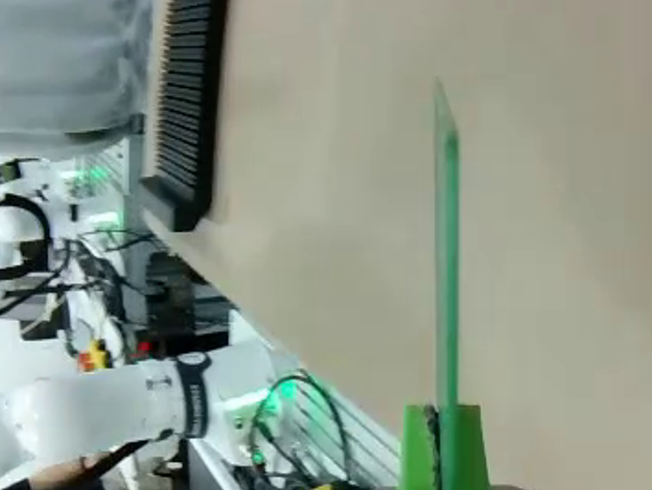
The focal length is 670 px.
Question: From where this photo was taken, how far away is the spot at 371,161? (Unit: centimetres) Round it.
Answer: 47 centimetres from the camera.

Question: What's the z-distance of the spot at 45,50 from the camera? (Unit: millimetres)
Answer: 1245 millimetres.

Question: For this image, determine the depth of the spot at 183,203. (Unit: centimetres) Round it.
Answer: Looks like 75 centimetres.

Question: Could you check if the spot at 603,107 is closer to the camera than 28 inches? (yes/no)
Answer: yes

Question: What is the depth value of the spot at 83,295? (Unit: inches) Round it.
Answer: Depth: 100 inches.

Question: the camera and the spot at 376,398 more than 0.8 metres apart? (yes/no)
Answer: no

